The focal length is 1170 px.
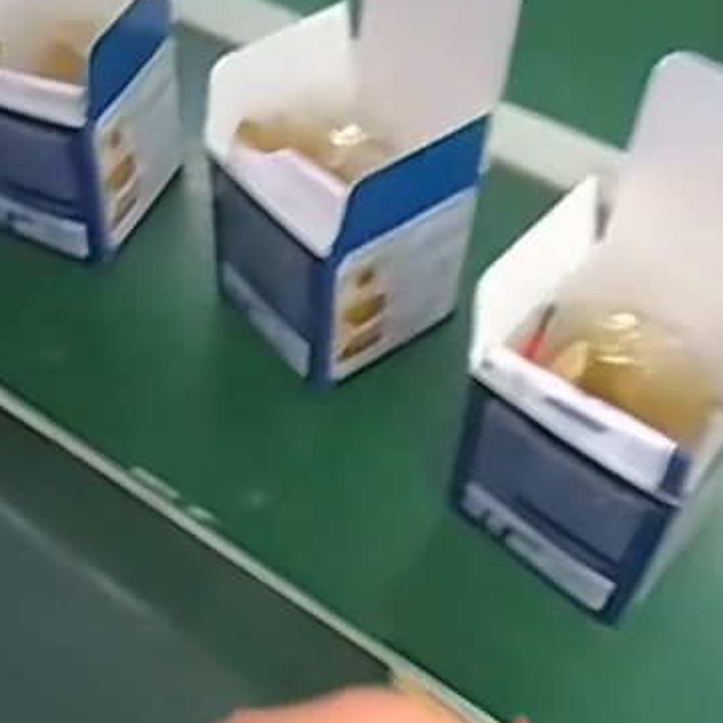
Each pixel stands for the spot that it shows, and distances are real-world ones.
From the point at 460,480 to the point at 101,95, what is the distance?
0.219 metres

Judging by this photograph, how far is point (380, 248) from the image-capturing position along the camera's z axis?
466 millimetres

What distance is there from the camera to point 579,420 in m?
0.409

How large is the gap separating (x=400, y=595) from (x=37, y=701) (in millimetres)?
182

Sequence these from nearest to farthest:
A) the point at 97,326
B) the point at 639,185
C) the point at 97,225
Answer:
1. the point at 639,185
2. the point at 97,225
3. the point at 97,326

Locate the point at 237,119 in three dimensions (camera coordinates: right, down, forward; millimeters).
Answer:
(-52, -102, 488)

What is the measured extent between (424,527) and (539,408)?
180 mm

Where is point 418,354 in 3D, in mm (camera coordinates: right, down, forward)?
(26, -4, 559)

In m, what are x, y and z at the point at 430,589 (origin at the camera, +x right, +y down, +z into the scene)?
(0.032, 0.109, 0.584)

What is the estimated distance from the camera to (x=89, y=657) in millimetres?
498

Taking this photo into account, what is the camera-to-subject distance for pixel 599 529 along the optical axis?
0.425 metres

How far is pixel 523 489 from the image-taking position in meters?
0.437

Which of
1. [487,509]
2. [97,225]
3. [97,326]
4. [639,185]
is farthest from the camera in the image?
[97,326]

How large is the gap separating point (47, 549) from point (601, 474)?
0.756 ft

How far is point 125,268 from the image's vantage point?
599mm

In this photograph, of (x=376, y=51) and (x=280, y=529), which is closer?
(x=376, y=51)

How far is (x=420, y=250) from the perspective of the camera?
488 mm

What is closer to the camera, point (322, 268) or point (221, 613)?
point (322, 268)

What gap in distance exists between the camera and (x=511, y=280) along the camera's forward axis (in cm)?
41.8

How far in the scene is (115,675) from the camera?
502mm

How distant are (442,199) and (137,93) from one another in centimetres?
14.9

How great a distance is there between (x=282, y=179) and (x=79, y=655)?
0.219m

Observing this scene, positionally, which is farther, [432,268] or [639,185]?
[432,268]
